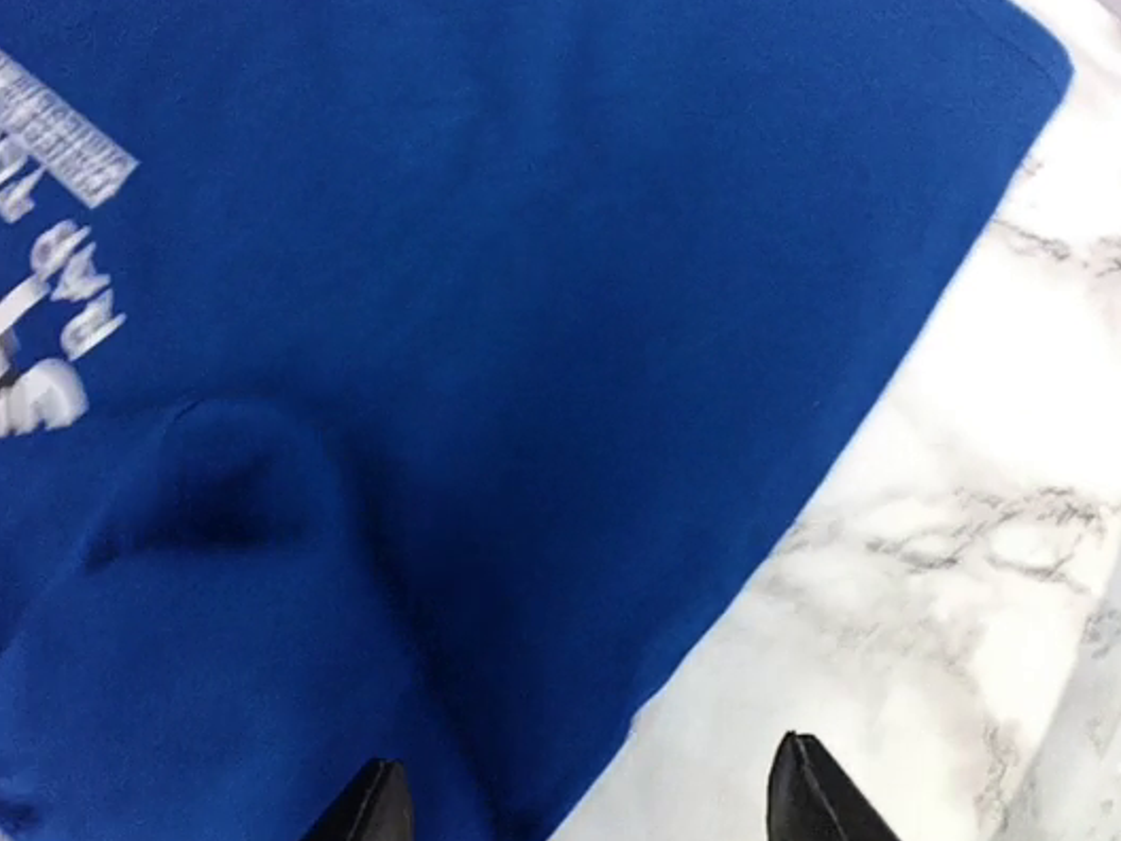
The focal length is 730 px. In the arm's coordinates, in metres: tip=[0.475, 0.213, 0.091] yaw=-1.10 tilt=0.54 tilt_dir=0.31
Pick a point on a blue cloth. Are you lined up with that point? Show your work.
Blue cloth: at (461, 272)
Spot straight below the gripper: (540, 666)
Error right in the image ≈ -0.018 m
Error up in the image ≈ 0.092 m
Image right, in the arm's axes = (cos(yaw), sin(yaw)) = (cos(-1.10), sin(-1.10)) = (0.454, -0.891)
Image up, in the arm's axes = (-sin(yaw), cos(yaw)) = (0.891, 0.454)
Move = error right · image right + error up · image up = -0.018 · (0.454, -0.891) + 0.092 · (0.891, 0.454) = (0.074, 0.058) m
Goal = tip + move = (0.475, 0.213) + (0.074, 0.058) = (0.549, 0.271) m
Length of the move = √(0.074² + 0.058²) = 0.094 m
Lined up (within 0.02 m)? 0.094 ≥ 0.02, so no
